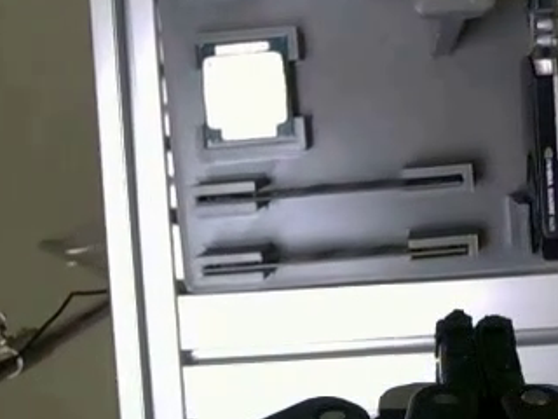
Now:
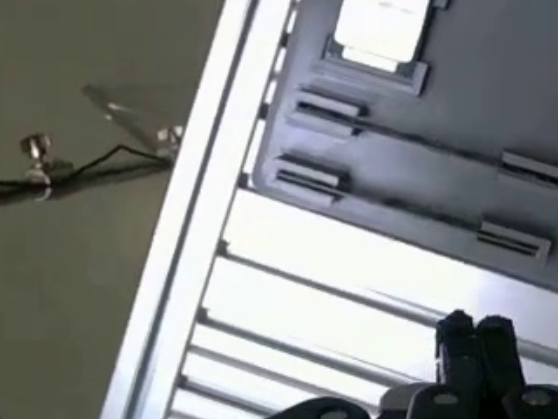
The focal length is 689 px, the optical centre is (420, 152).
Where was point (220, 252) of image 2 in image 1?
[185, 361]
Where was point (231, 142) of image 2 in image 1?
[156, 255]
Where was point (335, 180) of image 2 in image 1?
[259, 256]
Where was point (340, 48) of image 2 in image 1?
[218, 132]
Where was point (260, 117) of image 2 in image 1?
[173, 223]
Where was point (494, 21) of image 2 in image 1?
[350, 53]
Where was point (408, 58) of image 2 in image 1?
[284, 117]
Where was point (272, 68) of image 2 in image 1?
[167, 174]
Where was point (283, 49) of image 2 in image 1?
[169, 152]
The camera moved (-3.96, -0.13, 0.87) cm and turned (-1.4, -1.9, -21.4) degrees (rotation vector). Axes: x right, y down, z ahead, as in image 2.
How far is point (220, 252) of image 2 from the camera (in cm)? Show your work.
Match in image 1: (185, 361)
Lens distortion: small
Without the rotation = (185, 361) rotated by (1.4, 1.9, 21.4) degrees = (155, 247)
Parallax in x = 155 - 220 = -65 px
Pixels from centre = 155 - 420 = -265 px
Depth = (focal length * move right - pixels from centre * move ahead) / parallax = (689 * (-3.96) - (-265) * 0.87) / (-65) = (-2728.44 - (-230.55)) / (-65) = -2497.89 / (-65) = 38.4 cm
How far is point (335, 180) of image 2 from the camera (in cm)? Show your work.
Match in image 1: (259, 256)
Lens distortion: small
Without the rotation = (259, 256) rotated by (1.4, 1.9, 21.4) degrees = (259, 178)
Parallax in x = 259 - 335 = -76 px
Pixels from centre = 259 - 420 = -161 px
Depth = (focal length * move right - pixels from centre * move ahead) / parallax = (689 * (-3.96) - (-161) * 0.87) / (-76) = (-2728.44 - (-140.07)) / (-76) = -2588.37 / (-76) = 34.1 cm
